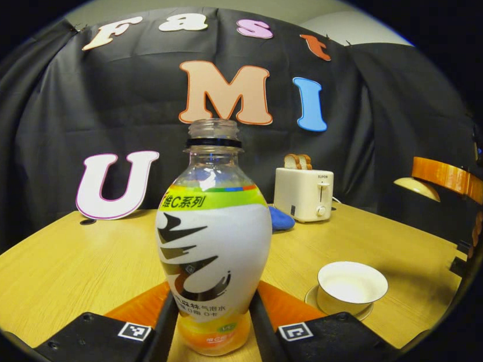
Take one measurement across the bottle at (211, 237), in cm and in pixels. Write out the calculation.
Real span ≈ 5.4 cm
Edge pixels: (157, 237), (270, 237)
Span in the image = 270 - 157 = 113 px
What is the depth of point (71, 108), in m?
0.475
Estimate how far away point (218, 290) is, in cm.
8.1
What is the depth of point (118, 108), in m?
0.552
